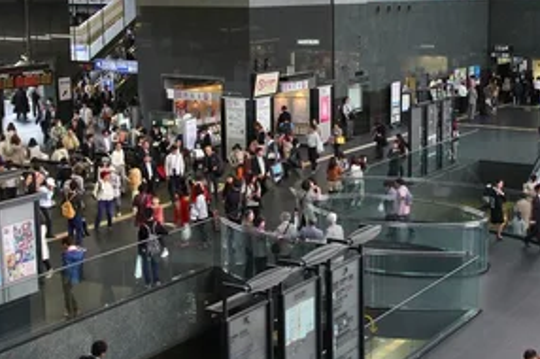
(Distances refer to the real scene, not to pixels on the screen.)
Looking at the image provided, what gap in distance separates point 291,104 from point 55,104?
714 centimetres

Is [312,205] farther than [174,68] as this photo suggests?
No

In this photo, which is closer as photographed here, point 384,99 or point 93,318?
point 93,318

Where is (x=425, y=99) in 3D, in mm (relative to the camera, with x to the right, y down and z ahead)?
(5508, -2836, 32143)

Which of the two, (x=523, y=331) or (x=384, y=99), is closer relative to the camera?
(x=523, y=331)

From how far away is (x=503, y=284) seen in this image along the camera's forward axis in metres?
14.3

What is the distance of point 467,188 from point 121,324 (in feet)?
30.3

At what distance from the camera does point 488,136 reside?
75.7ft

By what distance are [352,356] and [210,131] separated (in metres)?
15.4

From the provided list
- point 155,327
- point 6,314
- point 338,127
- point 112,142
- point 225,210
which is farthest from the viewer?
point 338,127

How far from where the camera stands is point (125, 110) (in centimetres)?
2772

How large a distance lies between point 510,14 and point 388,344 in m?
27.7

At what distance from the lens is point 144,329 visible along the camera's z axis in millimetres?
14419

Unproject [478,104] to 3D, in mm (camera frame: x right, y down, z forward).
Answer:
(7930, -2831, 34382)

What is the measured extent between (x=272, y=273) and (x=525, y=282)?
7447 mm

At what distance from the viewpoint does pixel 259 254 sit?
1462 centimetres

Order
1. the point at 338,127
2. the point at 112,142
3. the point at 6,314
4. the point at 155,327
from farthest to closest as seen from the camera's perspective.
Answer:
the point at 338,127
the point at 112,142
the point at 155,327
the point at 6,314

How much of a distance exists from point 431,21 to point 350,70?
19.5 ft

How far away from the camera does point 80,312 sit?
13.3m

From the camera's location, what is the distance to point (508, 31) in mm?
36520

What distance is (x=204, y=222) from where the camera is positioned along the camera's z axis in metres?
14.9

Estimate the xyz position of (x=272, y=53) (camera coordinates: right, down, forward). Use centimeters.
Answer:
(8, -340, 2490)

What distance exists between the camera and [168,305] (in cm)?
1487
